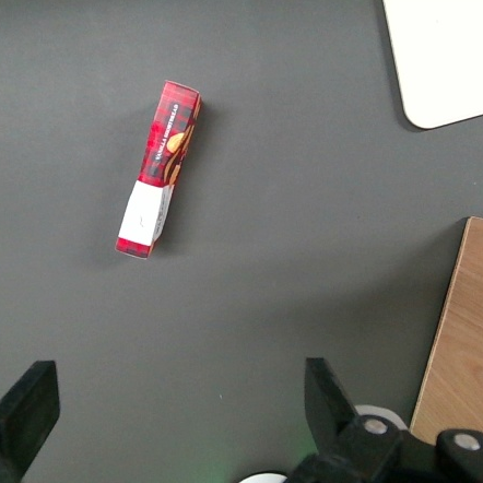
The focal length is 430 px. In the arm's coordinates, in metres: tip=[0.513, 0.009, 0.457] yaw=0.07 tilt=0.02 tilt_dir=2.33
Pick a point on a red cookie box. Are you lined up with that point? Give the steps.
Red cookie box: pixel (160, 166)
Going straight down, the gripper lands at: (204, 216)
Offset right in the picture ≈ -0.051 m
Offset up in the picture ≈ 0.072 m
Picture right, in the arm's axes = (cos(yaw), sin(yaw)) = (cos(0.07), sin(0.07)) = (0.998, 0.070)
Picture up, in the arm's axes = (-sin(yaw), cos(yaw)) = (-0.070, 0.998)
Move = offset right × picture right + offset up × picture up = -0.051 × (0.998, 0.070) + 0.072 × (-0.070, 0.998) = (-0.056, 0.068) m
Goal = tip + move = (0.513, 0.009) + (-0.056, 0.068) = (0.457, 0.077) m
Distance to move = √((-0.056)² + 0.068²) = 0.088 m
Lined up (within 0.02 m)? 0.088 ≥ 0.02, so no
